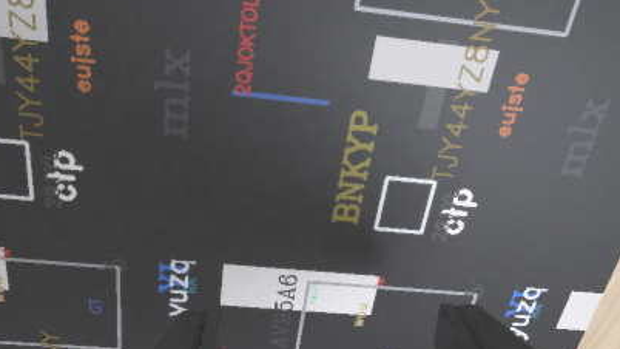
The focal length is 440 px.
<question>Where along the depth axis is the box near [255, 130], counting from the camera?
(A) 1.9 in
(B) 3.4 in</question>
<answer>B</answer>
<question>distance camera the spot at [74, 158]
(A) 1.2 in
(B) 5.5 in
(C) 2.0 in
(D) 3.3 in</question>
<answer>D</answer>
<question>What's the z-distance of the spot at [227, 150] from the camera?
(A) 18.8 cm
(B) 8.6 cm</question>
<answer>B</answer>
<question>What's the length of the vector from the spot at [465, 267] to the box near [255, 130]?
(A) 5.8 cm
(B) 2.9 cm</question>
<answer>A</answer>
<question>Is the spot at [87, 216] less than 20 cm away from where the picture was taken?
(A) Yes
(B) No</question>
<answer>A</answer>
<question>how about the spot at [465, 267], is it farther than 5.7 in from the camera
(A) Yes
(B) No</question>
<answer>B</answer>
